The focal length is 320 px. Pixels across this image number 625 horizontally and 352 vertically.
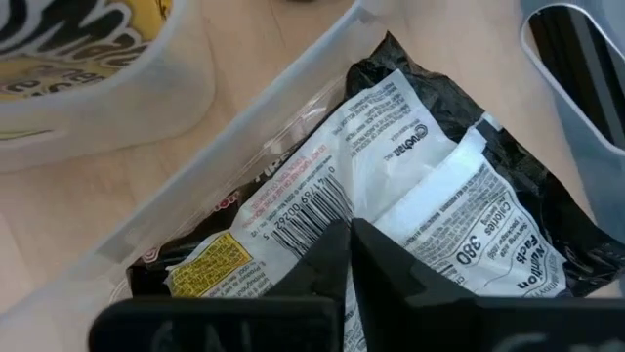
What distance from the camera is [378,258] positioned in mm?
75

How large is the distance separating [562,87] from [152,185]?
18.0 cm

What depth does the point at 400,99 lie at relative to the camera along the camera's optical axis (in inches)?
4.78

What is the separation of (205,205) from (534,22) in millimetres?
162

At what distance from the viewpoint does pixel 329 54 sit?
12.8 centimetres

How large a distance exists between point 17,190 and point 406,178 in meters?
0.142

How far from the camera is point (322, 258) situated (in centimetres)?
7.4

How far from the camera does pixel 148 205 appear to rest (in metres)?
0.119

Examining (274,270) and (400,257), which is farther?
(274,270)

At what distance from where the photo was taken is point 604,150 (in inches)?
5.69

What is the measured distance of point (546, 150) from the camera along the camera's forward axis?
142 mm

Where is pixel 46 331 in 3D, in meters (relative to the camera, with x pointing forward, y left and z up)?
(0.116, 0.098, -0.056)

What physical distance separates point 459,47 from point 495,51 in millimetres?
17

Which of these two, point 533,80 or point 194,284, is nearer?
point 194,284

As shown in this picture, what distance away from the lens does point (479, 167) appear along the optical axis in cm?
12.1

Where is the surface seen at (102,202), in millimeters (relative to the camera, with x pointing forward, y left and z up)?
(117, 79, -9)

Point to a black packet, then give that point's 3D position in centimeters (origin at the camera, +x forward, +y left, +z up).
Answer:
[391,197], at (11.8, -2.9, -0.7)

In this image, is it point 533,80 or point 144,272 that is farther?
point 533,80
